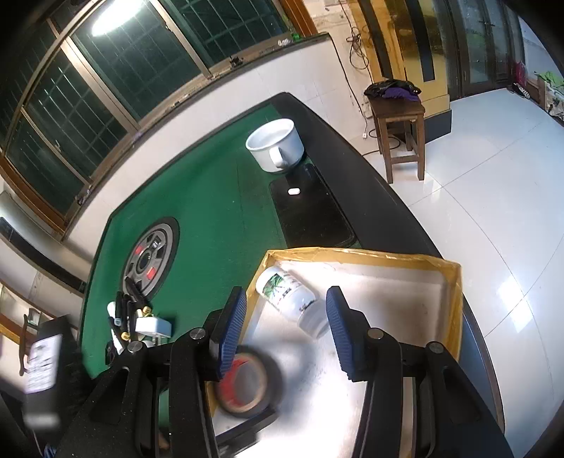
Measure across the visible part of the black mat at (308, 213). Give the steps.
Physical span ≈ 8.2 cm
Endpoints: (281, 229), (334, 199)
Span in the image = √((334 - 281)² + (229 - 199)²) = 61 px
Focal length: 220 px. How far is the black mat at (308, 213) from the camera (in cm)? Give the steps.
Distance from the camera = focal length × physical span / span in the image = 220 × 8.2 / 61 = 29.6 cm
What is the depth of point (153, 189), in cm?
61.4
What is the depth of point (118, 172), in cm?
114.7
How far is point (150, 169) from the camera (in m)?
1.22
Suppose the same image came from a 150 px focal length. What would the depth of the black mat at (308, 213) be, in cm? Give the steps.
Distance from the camera = focal length × physical span / span in the image = 150 × 8.2 / 61 = 20.2 cm
